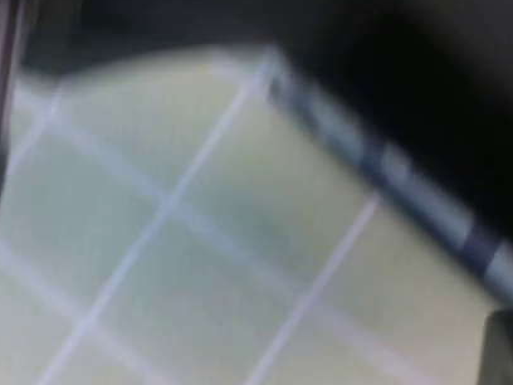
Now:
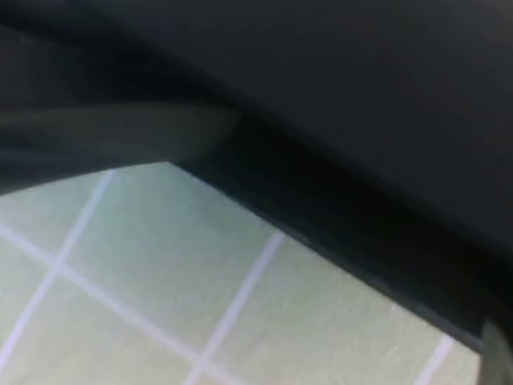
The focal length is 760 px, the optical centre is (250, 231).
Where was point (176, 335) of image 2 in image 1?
[281, 274]
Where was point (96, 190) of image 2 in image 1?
[213, 139]
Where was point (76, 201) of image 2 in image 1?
[193, 148]
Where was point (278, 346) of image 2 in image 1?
[382, 289]
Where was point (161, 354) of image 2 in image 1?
[265, 291]
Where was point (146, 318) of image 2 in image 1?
[253, 258]
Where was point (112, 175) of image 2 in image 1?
[230, 126]
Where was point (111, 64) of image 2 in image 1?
out of view
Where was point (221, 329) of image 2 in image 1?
[327, 270]
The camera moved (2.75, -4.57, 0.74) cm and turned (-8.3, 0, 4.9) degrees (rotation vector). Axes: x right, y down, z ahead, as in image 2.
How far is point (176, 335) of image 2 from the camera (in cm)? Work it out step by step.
Same point in image 1: (281, 274)
Lens distortion: small
Without the rotation = (281, 274) rotated by (8.3, 0, -4.9) degrees = (280, 161)
Disparity in y = 161 - 335 = -174 px
Pixels from centre = 161 - 231 = -70 px
Depth = (focal length * move down - pixels from centre * move ahead) / disparity = (760 * (-4.57) - (-70) * 0.74) / (-174) = (-3473.2 - (-51.8)) / (-174) = -3421.4 / (-174) = 19.7 cm
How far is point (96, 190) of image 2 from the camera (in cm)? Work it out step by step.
Same point in image 1: (213, 139)
Lens distortion: small
Without the rotation = (213, 139) rotated by (8.3, 0, -4.9) degrees = (199, 28)
Disparity in y = 28 - 190 = -162 px
Pixels from centre = 28 - 231 = -203 px
Depth = (focal length * move down - pixels from centre * move ahead) / disparity = (760 * (-4.57) - (-203) * 0.74) / (-162) = (-3473.2 - (-150.22)) / (-162) = -3322.98 / (-162) = 20.5 cm
